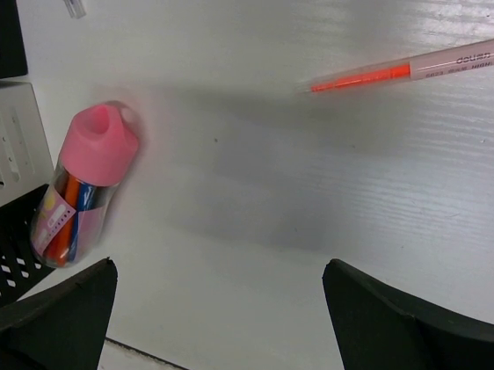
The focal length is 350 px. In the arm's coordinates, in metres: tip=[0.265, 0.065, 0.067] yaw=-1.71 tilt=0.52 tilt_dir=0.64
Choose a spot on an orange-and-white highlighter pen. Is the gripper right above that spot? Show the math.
Orange-and-white highlighter pen: pixel (480, 54)
Where the gripper would land: (270, 191)
Offset right in the image ≈ 0.090 m
Offset up in the image ≈ 0.080 m
Image right, in the arm's axes = (cos(yaw), sin(yaw)) = (cos(-1.71), sin(-1.71)) = (-0.139, -0.990)
Image up, in the arm's axes = (-sin(yaw), cos(yaw)) = (0.990, -0.139)
Move = offset right × image right + offset up × image up = 0.090 × (-0.139, -0.990) + 0.080 × (0.990, -0.139) = (0.067, -0.100) m
New position = tip + move = (0.265, 0.065) + (0.067, -0.100) = (0.332, -0.035) m
Distance to move = √(0.067² + (-0.100)²) = 0.120 m
Lined up (within 0.02 m)? 0.120 ≥ 0.02, so no
